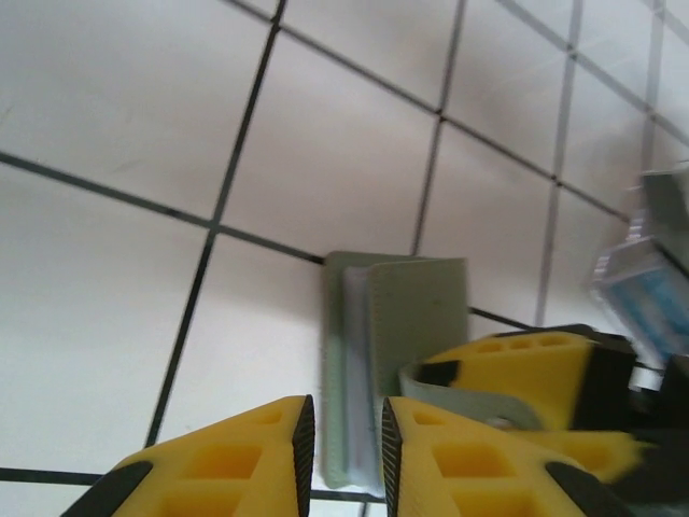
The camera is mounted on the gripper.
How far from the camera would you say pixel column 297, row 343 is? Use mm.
Close to 188 millimetres.
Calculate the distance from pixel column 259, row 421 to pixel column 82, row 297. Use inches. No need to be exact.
Roughly 4 inches.
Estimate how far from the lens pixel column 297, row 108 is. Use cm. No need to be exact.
About 20 centimetres from the camera.
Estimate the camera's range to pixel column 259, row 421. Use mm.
Roughly 77 millimetres.
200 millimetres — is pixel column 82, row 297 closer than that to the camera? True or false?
True
